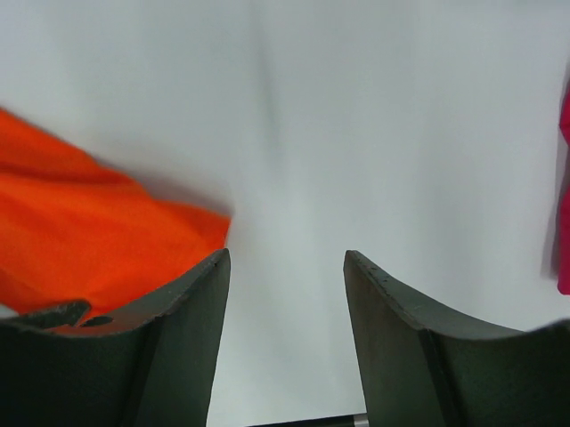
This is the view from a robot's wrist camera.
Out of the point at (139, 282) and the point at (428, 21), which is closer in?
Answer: The point at (428, 21) is in front.
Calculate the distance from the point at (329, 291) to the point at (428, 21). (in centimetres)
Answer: roughly 24.2 cm
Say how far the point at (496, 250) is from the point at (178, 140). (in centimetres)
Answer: Around 30.1 cm, point to point.
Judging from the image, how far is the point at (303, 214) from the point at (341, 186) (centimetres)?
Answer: They're about 4.2 cm apart.
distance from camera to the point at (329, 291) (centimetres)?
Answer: It's about 33.6 cm away.
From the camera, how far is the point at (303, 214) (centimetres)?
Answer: 31.2 cm or so.
